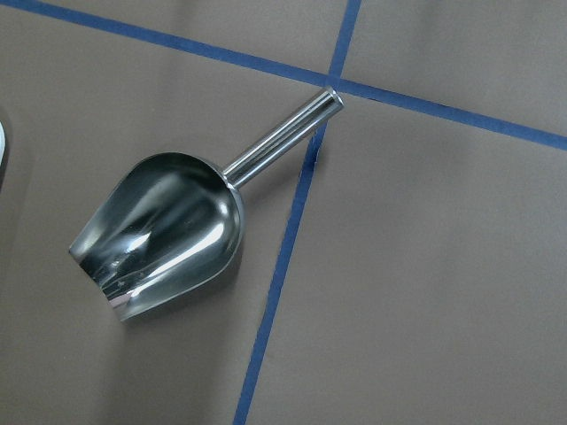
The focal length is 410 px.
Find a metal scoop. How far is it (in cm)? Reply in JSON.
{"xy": [166, 232], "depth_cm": 30.3}
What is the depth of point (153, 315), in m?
0.334
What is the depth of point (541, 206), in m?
0.319
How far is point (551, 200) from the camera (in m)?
0.319
